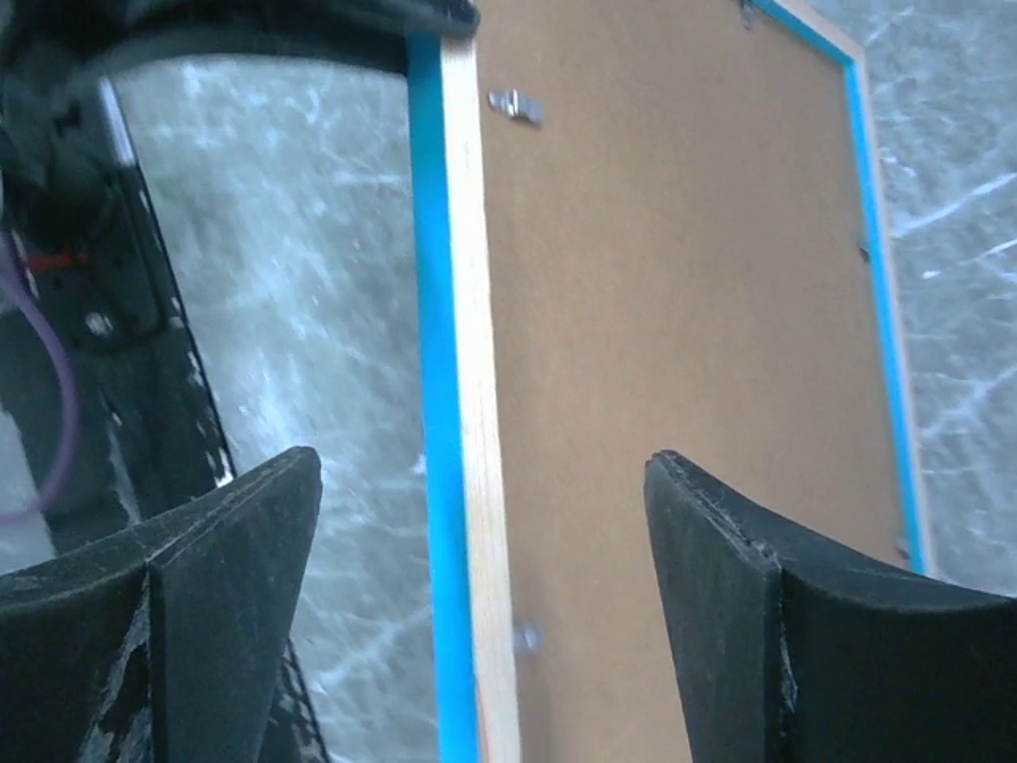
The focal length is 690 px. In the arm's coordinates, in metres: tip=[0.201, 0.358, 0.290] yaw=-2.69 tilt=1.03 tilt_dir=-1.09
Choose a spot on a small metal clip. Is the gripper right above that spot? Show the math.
Small metal clip: at (507, 102)
Where the gripper would land: (497, 471)
Gap right in the image: about 0.003 m
Gap up in the image: about 0.122 m
Image right, in the arm's axes = (cos(yaw), sin(yaw)) = (cos(-2.69), sin(-2.69)) = (-0.900, -0.436)
Image up, in the arm's axes = (-sin(yaw), cos(yaw)) = (0.436, -0.900)
Move = gap right * image right + gap up * image up = 0.003 * (-0.900, -0.436) + 0.122 * (0.436, -0.900) = (0.050, -0.111) m
Target = tip + move = (0.201, 0.358) + (0.050, -0.111) = (0.251, 0.247) m
Distance to move = sqrt(0.050^2 + (-0.111)^2) = 0.122 m
Lined up (within 0.02 m)? 0.122 >= 0.02, so no
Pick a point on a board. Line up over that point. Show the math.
Board: at (657, 266)
Where the gripper would land: (497, 471)
Gap right in the image: about 0.059 m
Gap up in the image: about 0.083 m
Image right, in the arm's axes = (cos(yaw), sin(yaw)) = (cos(-2.69), sin(-2.69)) = (-0.900, -0.436)
Image up, in the arm's axes = (-sin(yaw), cos(yaw)) = (0.436, -0.900)
Move = gap right * image right + gap up * image up = 0.059 * (-0.900, -0.436) + 0.083 * (0.436, -0.900) = (-0.017, -0.100) m
Target = tip + move = (0.201, 0.358) + (-0.017, -0.100) = (0.184, 0.258) m
Distance to move = sqrt((-0.017)^2 + (-0.100)^2) = 0.101 m
Lined up to begin with (within 0.02 m)? 0.101 >= 0.02, so no
